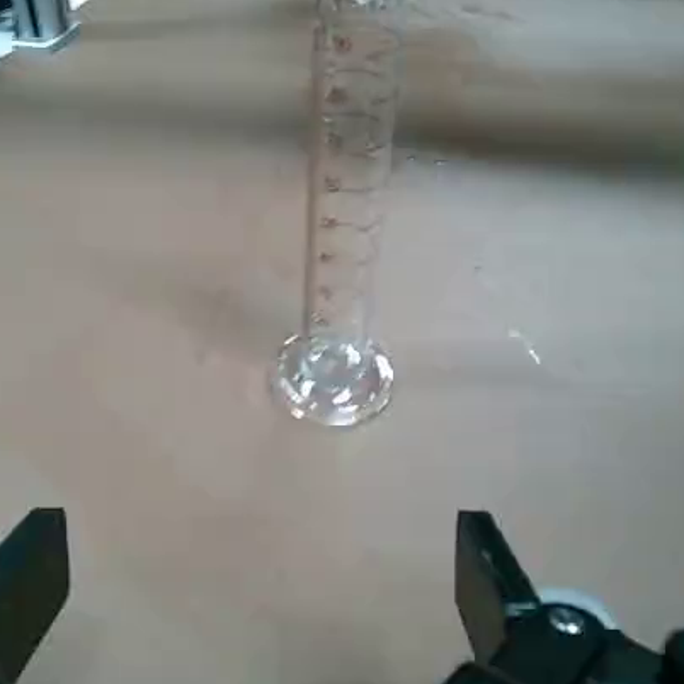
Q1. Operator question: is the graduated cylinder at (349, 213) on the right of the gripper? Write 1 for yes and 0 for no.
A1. 1

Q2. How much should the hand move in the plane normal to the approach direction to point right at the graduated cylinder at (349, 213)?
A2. right: 2.5 cm and up: 7.3 cm

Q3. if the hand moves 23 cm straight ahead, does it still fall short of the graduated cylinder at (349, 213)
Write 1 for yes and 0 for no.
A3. 0

